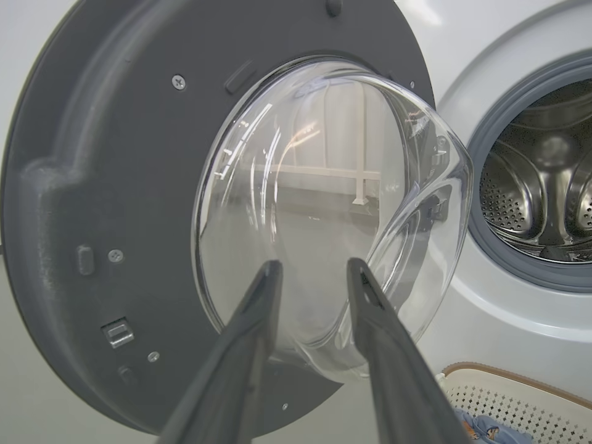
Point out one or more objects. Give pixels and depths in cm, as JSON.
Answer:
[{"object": "large round door", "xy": [114, 185], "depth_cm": 14.9}]

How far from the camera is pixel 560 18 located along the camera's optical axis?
0.306 meters

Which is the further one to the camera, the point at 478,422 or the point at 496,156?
the point at 496,156

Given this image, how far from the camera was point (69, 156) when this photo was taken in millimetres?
136

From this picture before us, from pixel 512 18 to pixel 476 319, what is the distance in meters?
0.447

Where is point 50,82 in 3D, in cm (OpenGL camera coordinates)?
(-10.1, 5.7, -12.8)

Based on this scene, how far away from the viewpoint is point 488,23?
0.340m

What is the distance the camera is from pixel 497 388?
0.490m

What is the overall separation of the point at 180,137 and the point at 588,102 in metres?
0.740

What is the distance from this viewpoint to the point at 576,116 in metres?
0.546

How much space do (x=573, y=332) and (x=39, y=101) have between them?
65.3cm

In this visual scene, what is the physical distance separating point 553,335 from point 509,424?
0.187 metres

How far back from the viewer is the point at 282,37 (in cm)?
18.3

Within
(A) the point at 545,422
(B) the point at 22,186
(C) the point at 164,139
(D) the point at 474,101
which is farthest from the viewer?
(A) the point at 545,422

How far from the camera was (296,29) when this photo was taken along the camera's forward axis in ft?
0.615

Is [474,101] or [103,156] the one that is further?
[474,101]

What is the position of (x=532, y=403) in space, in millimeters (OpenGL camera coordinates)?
(390, -302, -463)

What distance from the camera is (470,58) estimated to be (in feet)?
1.187
